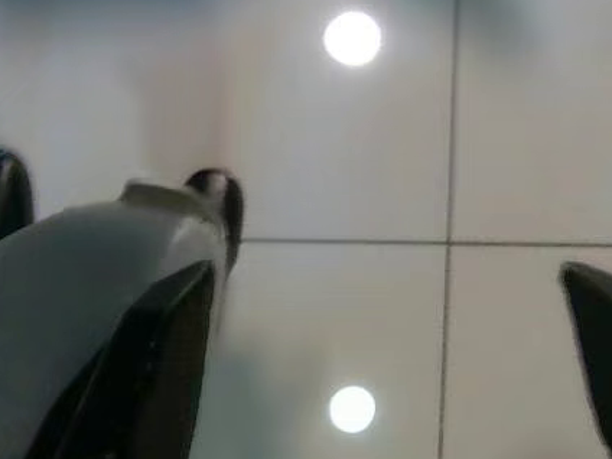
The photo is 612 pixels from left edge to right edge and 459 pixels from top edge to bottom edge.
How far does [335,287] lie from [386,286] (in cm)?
5.3

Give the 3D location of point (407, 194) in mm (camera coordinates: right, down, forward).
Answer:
(104, -37, 590)

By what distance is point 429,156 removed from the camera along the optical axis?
58.5cm

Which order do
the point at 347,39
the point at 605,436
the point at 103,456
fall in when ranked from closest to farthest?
the point at 103,456, the point at 605,436, the point at 347,39

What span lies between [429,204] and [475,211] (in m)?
0.047

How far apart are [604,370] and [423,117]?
0.503 meters

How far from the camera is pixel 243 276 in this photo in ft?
1.979

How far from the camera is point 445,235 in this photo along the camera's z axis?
0.597m

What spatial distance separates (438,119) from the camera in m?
0.579

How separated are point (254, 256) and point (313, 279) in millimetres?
65

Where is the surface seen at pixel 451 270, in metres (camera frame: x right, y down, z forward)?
(0.152, 0.042, 0.604)

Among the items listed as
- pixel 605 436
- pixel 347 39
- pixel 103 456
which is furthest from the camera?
pixel 347 39

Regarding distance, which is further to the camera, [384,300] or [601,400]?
[384,300]

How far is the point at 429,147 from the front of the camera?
0.584m

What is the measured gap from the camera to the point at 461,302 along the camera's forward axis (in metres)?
0.609

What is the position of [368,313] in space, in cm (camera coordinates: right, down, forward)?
(6.6, 8.7, 60.9)

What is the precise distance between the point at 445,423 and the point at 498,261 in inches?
7.17

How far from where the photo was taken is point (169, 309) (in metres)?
0.091

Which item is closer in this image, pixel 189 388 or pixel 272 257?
pixel 189 388

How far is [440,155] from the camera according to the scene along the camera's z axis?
23.04 inches

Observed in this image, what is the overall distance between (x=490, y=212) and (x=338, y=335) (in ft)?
0.658

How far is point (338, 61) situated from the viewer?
1.875 feet

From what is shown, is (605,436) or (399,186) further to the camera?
(399,186)
